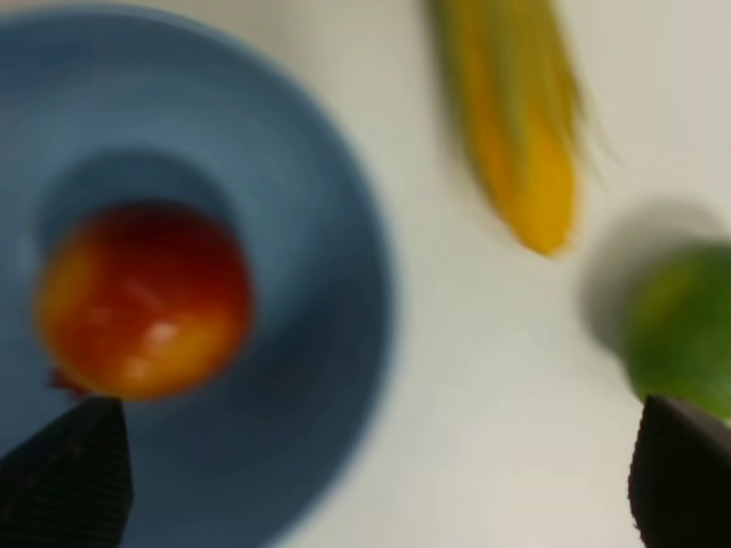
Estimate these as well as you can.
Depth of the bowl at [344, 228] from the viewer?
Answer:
26.5cm.
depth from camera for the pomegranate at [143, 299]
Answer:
23.7cm.
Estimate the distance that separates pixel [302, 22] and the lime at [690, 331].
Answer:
20.6cm.
